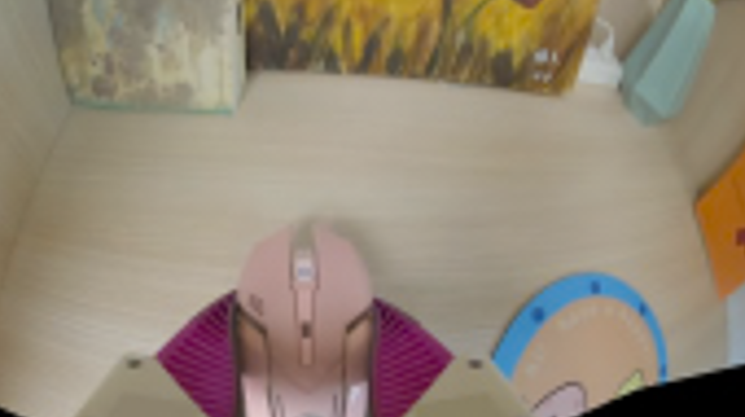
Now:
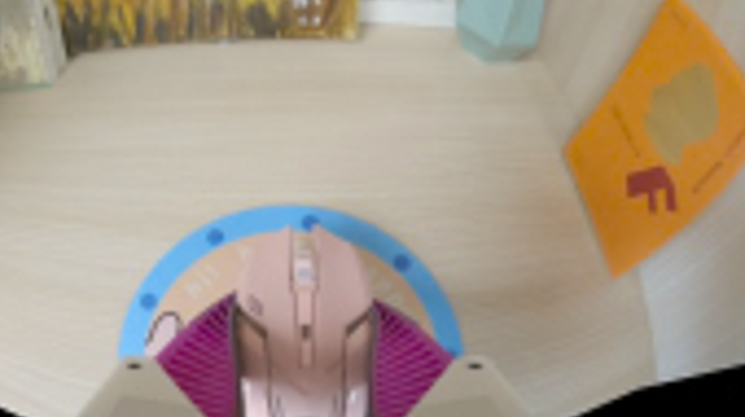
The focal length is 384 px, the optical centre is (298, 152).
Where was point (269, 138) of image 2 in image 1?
[547, 206]
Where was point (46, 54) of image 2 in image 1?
[233, 71]
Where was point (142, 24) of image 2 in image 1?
[373, 50]
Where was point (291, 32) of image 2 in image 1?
[523, 86]
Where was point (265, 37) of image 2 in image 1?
[499, 86]
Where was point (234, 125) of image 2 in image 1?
[513, 190]
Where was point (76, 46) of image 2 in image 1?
[265, 62]
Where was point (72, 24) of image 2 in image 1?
[266, 32]
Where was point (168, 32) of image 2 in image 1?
[403, 66]
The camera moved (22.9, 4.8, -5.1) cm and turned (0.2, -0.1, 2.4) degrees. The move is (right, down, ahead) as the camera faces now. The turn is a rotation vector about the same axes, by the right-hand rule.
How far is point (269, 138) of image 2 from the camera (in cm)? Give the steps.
In image 1: (547, 206)
Lens distortion: too large to triangulate
Depth ≈ 31.4 cm
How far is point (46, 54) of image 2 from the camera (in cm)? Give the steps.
In image 1: (233, 71)
Lens distortion: too large to triangulate
Depth ≈ 35.0 cm
